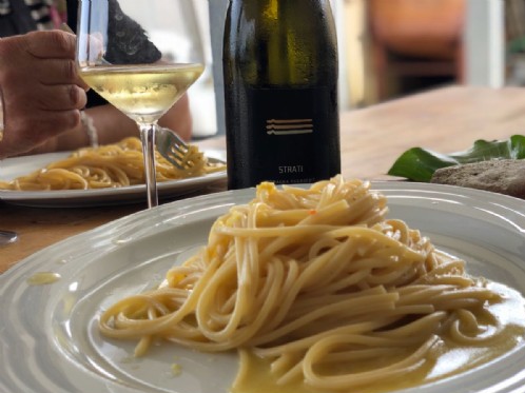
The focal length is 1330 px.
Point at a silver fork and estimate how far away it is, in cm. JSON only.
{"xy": [172, 146], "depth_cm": 113.3}
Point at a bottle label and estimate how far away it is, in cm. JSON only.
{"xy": [292, 134], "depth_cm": 97.0}
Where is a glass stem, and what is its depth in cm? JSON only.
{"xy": [150, 160], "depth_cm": 95.0}
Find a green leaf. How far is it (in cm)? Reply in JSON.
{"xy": [491, 152], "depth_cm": 107.3}
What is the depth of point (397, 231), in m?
0.80
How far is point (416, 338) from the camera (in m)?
0.72
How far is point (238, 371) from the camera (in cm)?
71.1
